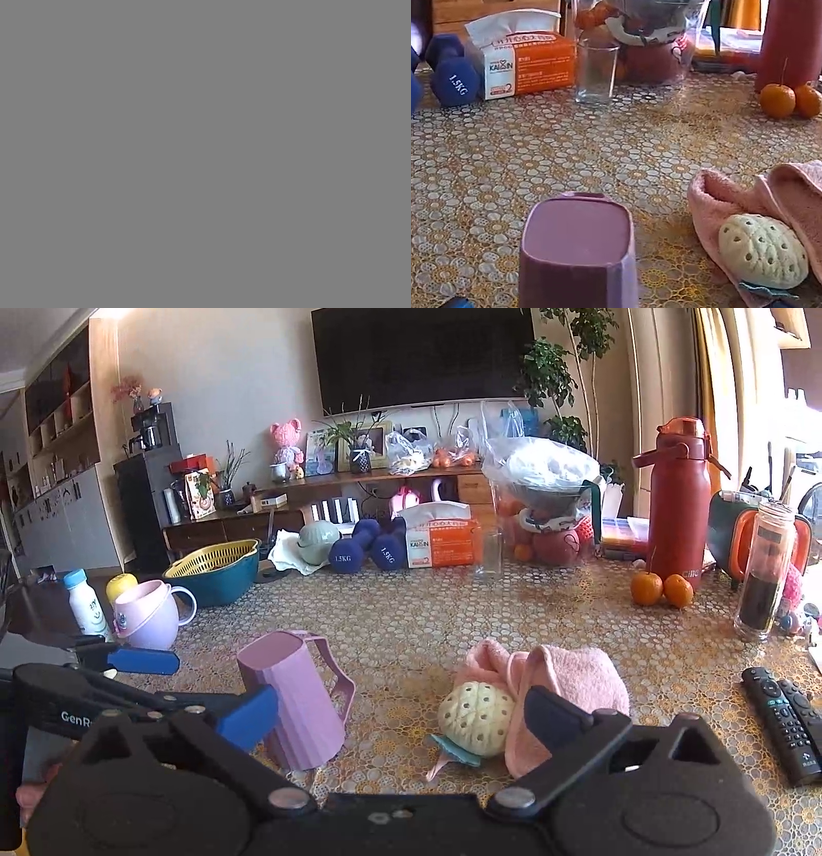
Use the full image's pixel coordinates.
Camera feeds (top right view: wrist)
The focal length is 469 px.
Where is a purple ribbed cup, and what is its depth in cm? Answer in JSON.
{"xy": [576, 304], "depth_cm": 20.5}
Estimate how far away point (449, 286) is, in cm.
31.5
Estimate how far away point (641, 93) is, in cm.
65.3
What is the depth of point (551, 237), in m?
0.212
